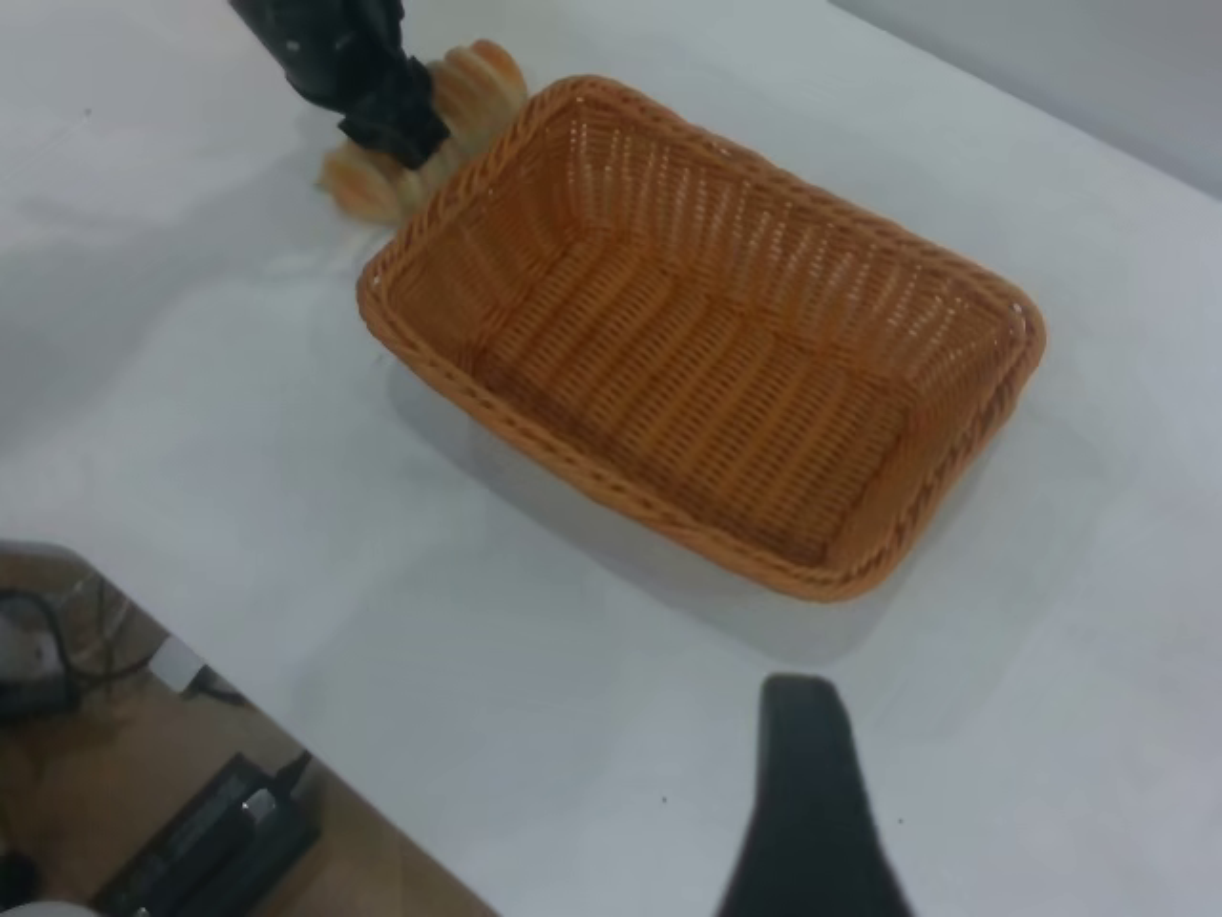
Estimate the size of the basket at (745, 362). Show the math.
Physical size ≈ 28.7 cm
Opposite edges: (434, 201), (960, 473)
Apparent size = √((960 - 434)² + (473 - 201)²) = 592 px
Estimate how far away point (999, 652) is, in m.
0.571
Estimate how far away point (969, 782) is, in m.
0.543
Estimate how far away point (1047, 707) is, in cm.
55.8
